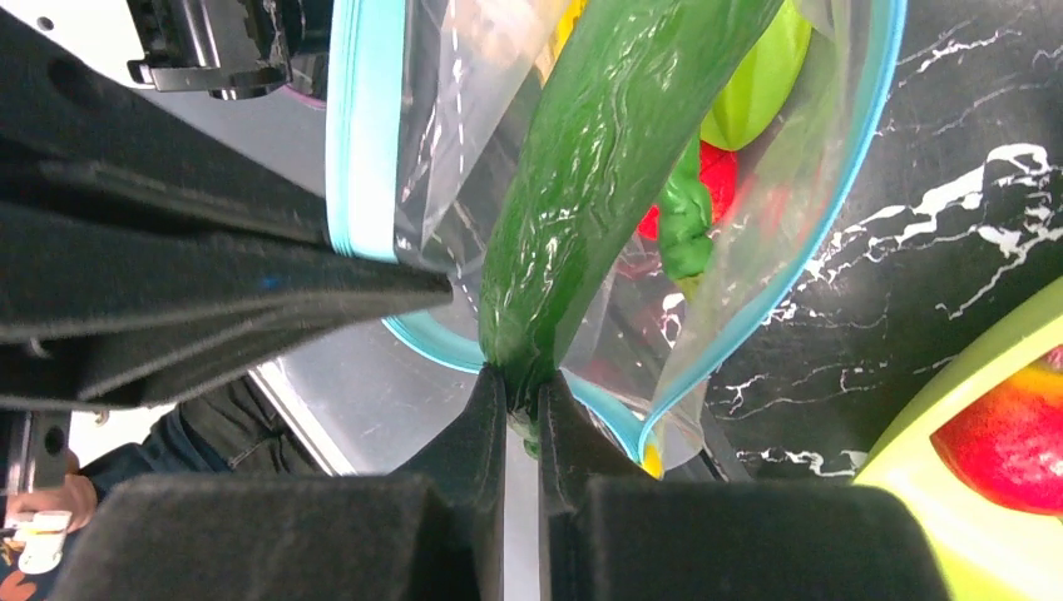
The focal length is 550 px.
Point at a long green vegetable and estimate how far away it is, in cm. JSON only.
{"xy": [654, 50], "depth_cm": 9.0}
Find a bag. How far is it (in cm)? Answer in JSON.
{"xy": [448, 124], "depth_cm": 10.6}
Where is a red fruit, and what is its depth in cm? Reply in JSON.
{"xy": [998, 443], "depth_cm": 24.0}
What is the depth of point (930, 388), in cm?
26.5
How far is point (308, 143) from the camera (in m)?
0.48
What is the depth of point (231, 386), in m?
0.95
